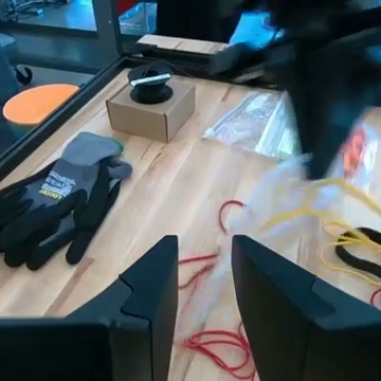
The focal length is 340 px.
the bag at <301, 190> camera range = 45 centimeters
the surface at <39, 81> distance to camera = 241 centimeters
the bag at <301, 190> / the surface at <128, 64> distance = 47 centimeters
